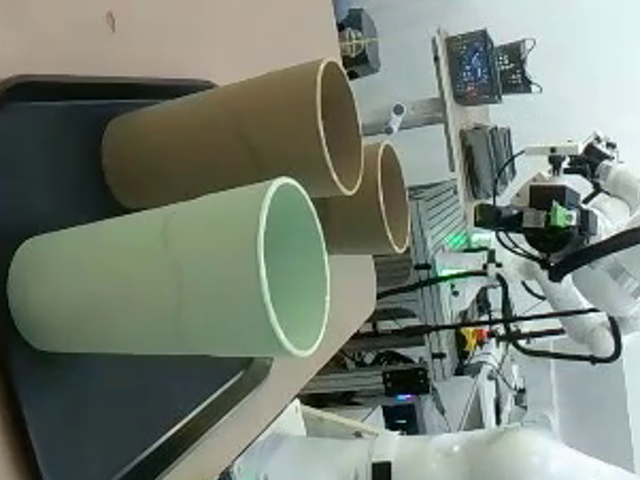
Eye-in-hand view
Less than 2 meters from the camera: is that where pixel (541, 455) is? (yes/no)
Yes
What's the z-distance of pixel (385, 94) from the camera? Round it.
3.5 meters
How far into the scene is pixel (194, 71), counting from the camera? Round it.
0.6 meters
Estimate how far from the lens pixel (496, 5) is. Round it.
3.3 meters
Depth to pixel (160, 90), please. Round it.
0.6 meters
Work out how far pixel (409, 52) is from the camera's viewpoint. Round it.
3.5 meters
